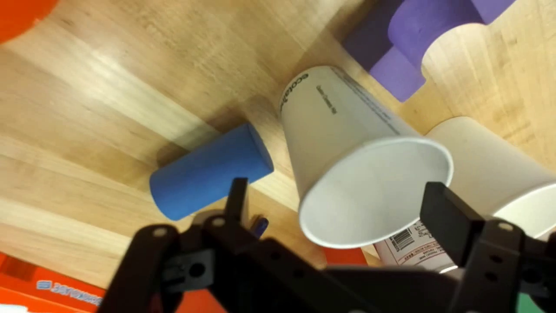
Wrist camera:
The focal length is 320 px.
the paper cup at column 365, row 162 width across (inches): 4
range to the paper cup at column 365, row 162 (inches): 7
